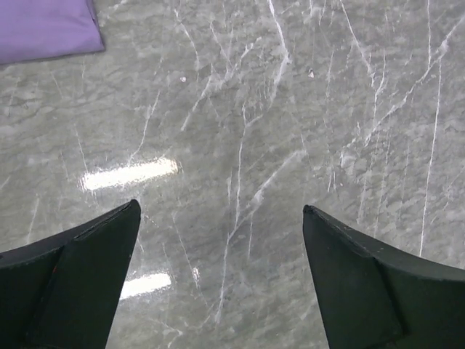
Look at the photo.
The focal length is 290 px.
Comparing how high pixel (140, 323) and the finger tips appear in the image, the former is lower.
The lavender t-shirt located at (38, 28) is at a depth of 32.0 cm.
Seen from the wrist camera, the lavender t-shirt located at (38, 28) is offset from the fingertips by 21.7 cm to the left.
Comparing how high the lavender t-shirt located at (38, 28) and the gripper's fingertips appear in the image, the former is higher.
